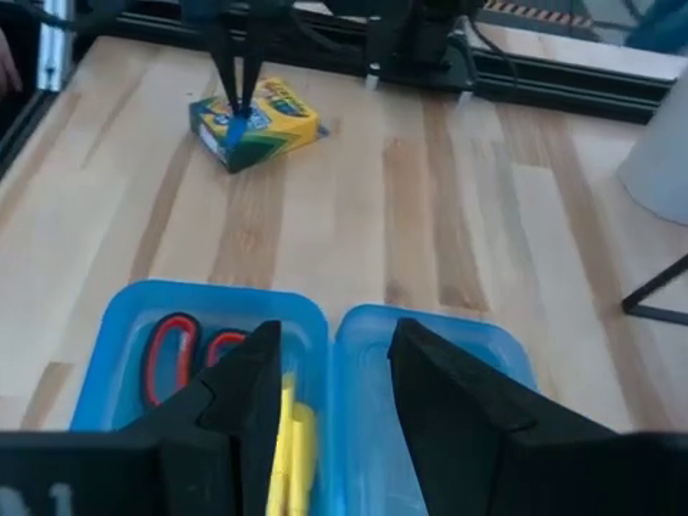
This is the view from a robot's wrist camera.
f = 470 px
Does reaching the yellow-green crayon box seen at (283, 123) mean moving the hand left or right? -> left
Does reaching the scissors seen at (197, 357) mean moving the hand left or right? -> left
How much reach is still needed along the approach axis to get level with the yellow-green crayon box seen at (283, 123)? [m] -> 0.34
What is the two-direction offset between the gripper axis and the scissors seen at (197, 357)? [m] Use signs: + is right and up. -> -0.07, -0.11
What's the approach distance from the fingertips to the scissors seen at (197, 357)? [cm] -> 17
